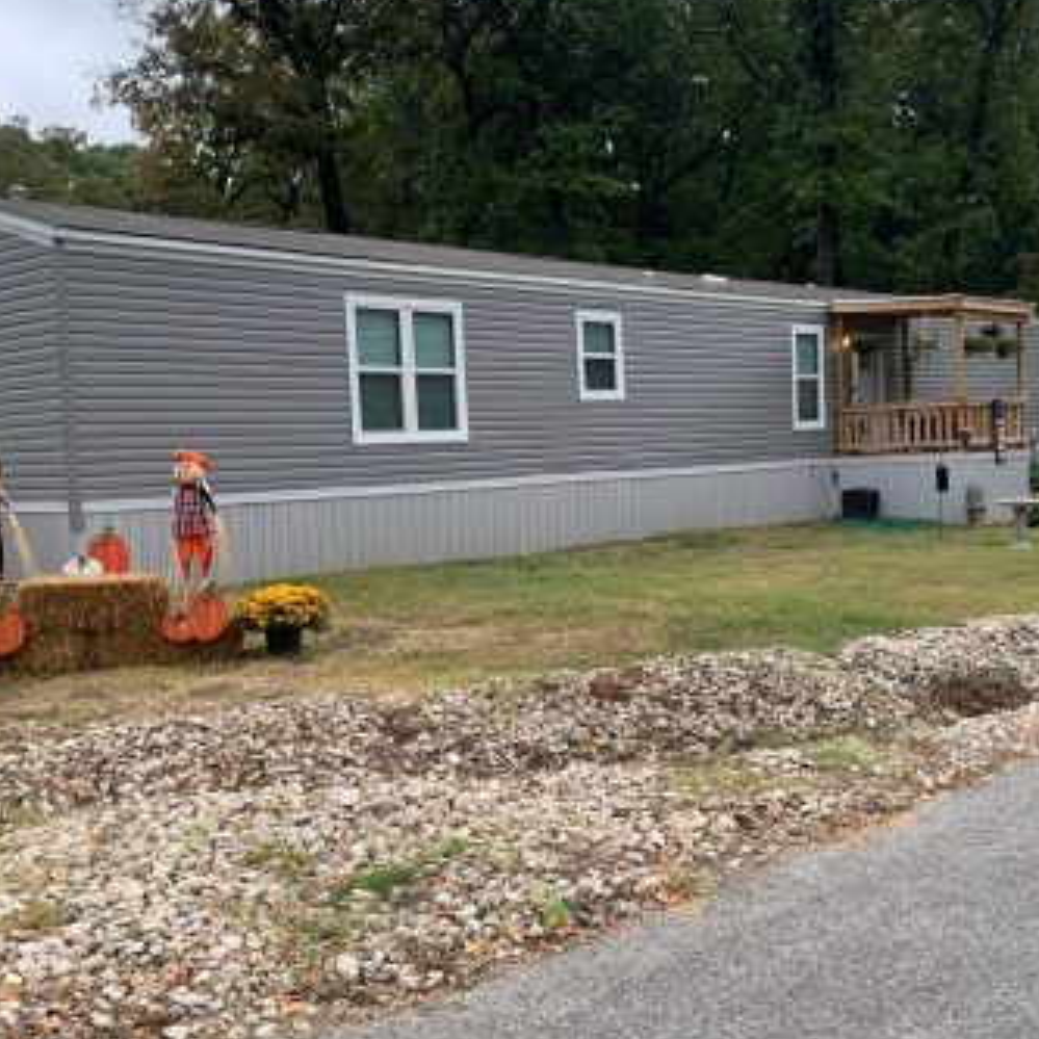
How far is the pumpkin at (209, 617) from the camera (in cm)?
925.8
